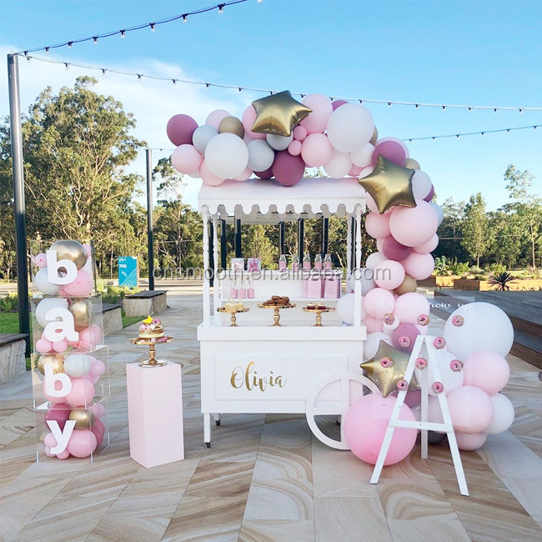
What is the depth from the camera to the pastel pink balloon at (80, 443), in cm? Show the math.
Opposite edges: (67, 444), (97, 444)
True span across the line of sight ≈ 19.2 cm
Span in pixels = 97 - 67 = 30 px
Focal length ≈ 460 px
Depth = focal length * true span / span in pixels = 460 * 19.2 / 30 = 294.4 cm
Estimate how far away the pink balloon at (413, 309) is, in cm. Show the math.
Opposite edges: (393, 309), (430, 309)
True span across the line of sight ≈ 25.3 cm
Span in pixels = 430 - 393 = 37 px
Depth = focal length * true span / span in pixels = 460 * 25.3 / 37 = 314.5 cm
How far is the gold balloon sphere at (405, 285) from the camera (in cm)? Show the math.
Opposite edges: (412, 278), (398, 295)
True span across the line of sight ≈ 16.5 cm
Span in pixels = sqrt((412 - 398)^2 + (295 - 278)^2) = 22 px
Depth = focal length * true span / span in pixels = 460 * 16.5 / 22 = 345.0 cm
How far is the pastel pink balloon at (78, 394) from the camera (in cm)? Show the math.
Opposite edges: (80, 378), (80, 407)
True span across the line of sight ≈ 18.9 cm
Span in pixels = 407 - 378 = 29 px
Depth = focal length * true span / span in pixels = 460 * 18.9 / 29 = 299.8 cm
